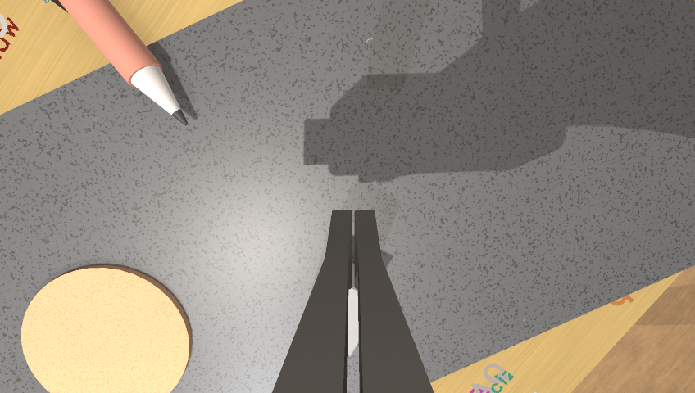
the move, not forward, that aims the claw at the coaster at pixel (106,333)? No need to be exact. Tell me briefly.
Slide 15 centimeters to the left and 9 centimeters down.
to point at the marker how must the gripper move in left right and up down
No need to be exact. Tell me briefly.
You'd go 11 centimeters to the left and 7 centimeters up.
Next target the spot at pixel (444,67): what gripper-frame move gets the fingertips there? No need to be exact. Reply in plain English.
Estimate: 5 centimeters to the right, 6 centimeters up and 7 centimeters forward.
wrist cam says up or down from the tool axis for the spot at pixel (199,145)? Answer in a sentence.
Shift up, then it points at the spot at pixel (199,145).
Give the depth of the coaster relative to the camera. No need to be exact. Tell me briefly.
I'd say 19 centimeters.
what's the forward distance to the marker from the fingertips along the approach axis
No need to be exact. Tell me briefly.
The marker is 4 centimeters ahead.
